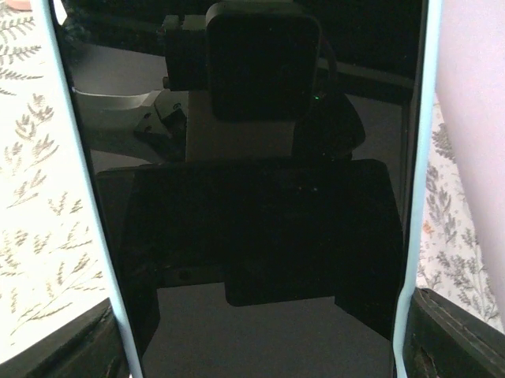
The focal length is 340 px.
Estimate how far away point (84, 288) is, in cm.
24.1
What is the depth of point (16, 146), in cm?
26.5
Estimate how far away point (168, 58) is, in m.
0.064
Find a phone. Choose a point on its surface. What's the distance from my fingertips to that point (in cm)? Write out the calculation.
Where the fingertips would meet: at (270, 312), depth ≈ 9.5 cm
Phone: at (258, 192), depth ≈ 7.4 cm
Forward = object depth - fingertip depth = 7.4 - 9.5 = -2.1 cm
Right of the fingertips ≈ -0.3 cm
Down from the fingertips ≈ -3.4 cm
Distance = sqrt(forward^2 + right^2 + down^2) = sqrt((-2.1)^2 + (-0.3)^2 + (-3.4)^2) = 4.0 cm
